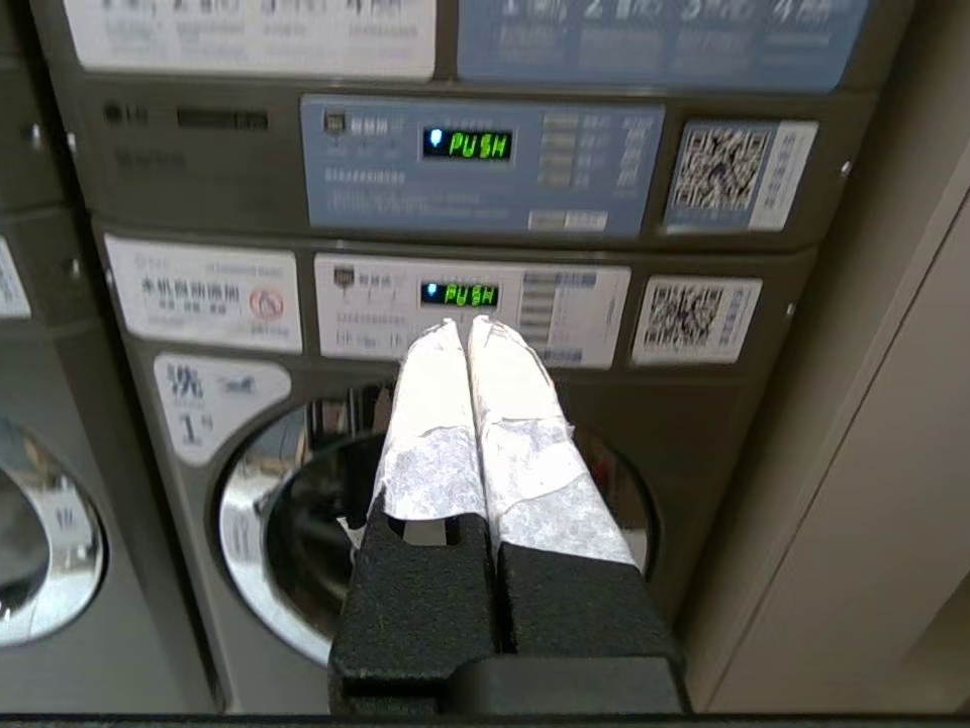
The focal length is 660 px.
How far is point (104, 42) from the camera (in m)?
0.506
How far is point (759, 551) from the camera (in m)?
0.774
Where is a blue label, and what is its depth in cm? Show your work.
Position in the image: (688, 43)
Endpoints: (459, 46), (852, 46)
Apparent size = 852 - 459 = 393 px
Actual size ≈ 28.3 cm
Distance from the camera = focal length × actual size / apparent size = 660 × 28.3 / 393 = 47.5 cm
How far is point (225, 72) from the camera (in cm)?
50.4
